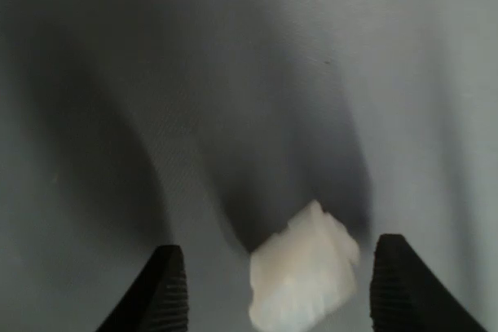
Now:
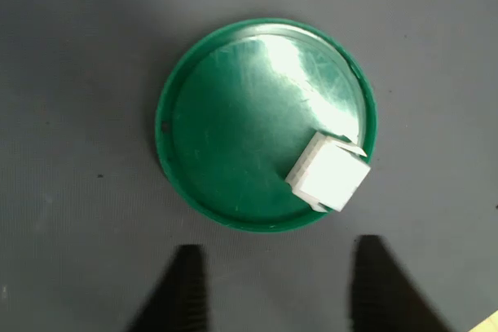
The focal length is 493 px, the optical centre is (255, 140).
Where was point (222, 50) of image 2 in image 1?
out of view
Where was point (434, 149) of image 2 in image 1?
out of view
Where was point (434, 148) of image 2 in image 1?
out of view
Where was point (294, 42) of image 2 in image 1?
out of view
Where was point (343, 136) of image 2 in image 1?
out of view
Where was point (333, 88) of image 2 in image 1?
out of view
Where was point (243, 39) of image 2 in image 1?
out of view
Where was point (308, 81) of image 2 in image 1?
out of view
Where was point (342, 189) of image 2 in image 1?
out of view
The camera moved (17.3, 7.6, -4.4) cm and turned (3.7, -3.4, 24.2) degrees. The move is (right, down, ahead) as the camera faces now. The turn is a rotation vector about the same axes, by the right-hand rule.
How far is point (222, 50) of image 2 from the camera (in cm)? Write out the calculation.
Match in image 1: out of view, so can't triangulate
Depth ≈ 19.0 cm
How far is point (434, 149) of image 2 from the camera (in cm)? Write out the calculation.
Match in image 1: out of view, so can't triangulate
Depth ≈ 21.6 cm
